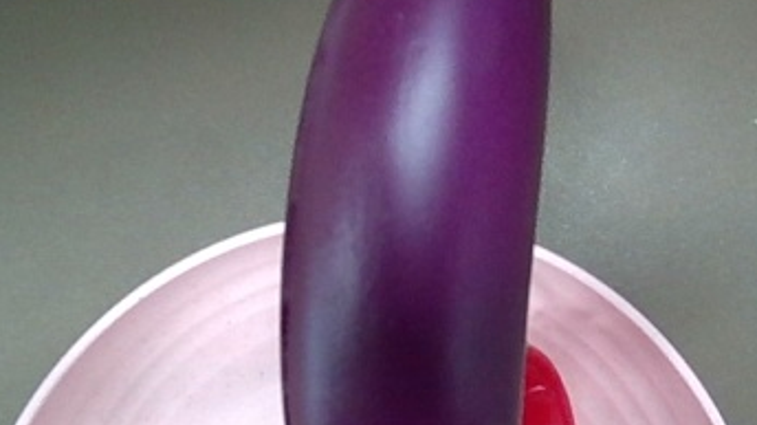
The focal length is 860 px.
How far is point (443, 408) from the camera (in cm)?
11.9
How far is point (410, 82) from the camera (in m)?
0.113
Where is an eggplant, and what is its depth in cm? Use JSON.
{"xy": [419, 146], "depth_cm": 11.2}
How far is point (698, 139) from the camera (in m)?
0.247
